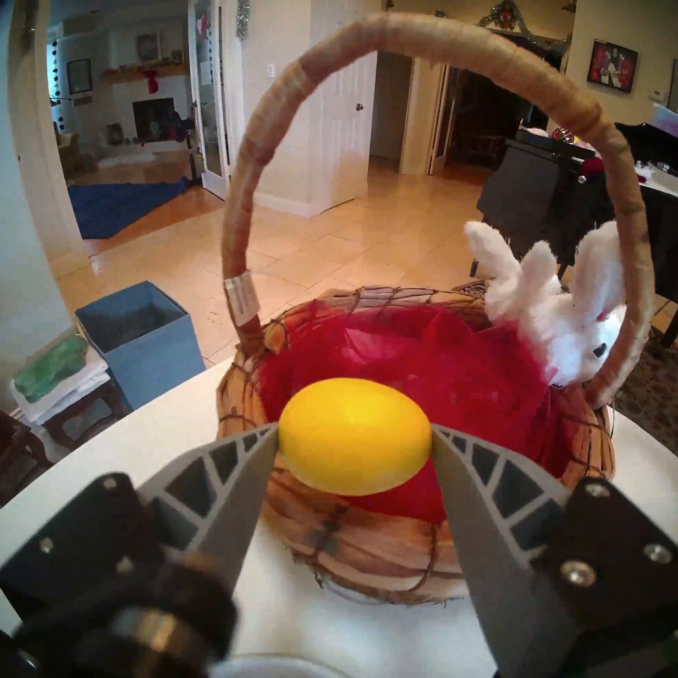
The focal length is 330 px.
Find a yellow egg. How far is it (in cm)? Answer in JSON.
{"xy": [354, 436], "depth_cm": 10.4}
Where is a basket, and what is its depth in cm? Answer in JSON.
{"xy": [390, 559], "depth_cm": 12.0}
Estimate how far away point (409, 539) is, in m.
0.123
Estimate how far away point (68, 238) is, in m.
1.934
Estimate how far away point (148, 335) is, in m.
1.071
